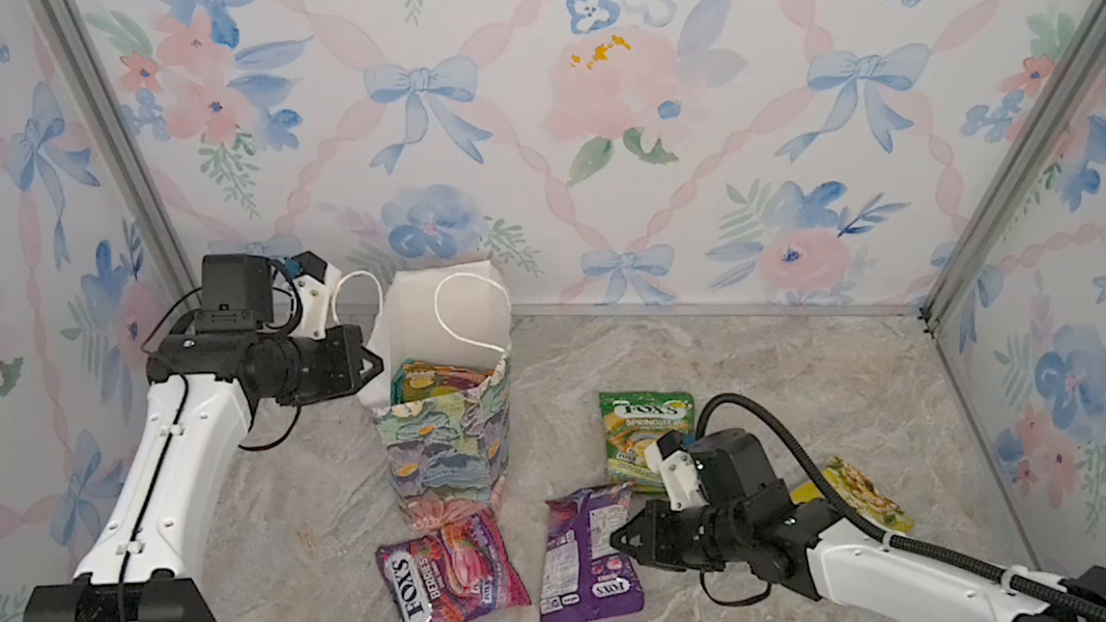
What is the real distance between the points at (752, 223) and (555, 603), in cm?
63.2
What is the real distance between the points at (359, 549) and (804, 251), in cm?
79.5
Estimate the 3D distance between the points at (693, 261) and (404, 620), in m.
0.690
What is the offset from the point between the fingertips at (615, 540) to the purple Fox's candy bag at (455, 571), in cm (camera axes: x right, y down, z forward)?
-18.5, 4.2, 2.8
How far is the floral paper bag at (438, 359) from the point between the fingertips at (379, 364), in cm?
16.4
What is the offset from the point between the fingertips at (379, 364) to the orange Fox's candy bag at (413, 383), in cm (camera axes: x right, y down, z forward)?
1.8, 1.9, 13.1
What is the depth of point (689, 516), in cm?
78.5
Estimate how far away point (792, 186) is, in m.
1.102
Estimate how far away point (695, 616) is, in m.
0.916
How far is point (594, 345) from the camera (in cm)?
119.5
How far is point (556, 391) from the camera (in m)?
1.134
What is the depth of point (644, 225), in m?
1.152
